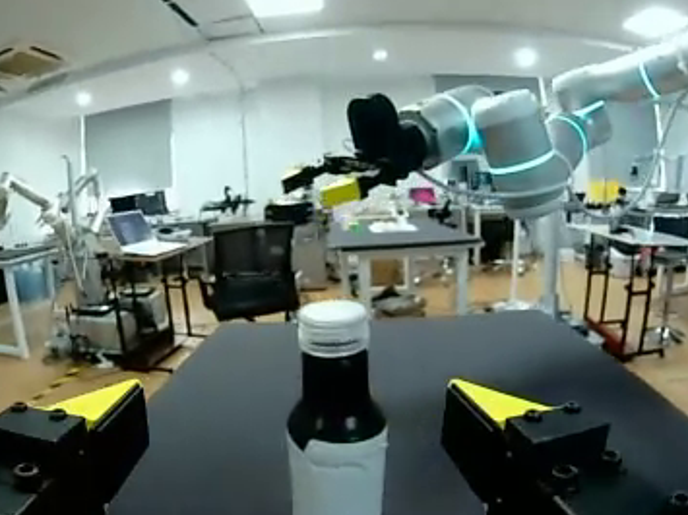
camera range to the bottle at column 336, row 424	21 cm
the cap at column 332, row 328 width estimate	4 cm
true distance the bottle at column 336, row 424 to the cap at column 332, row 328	6 cm
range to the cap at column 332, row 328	21 cm
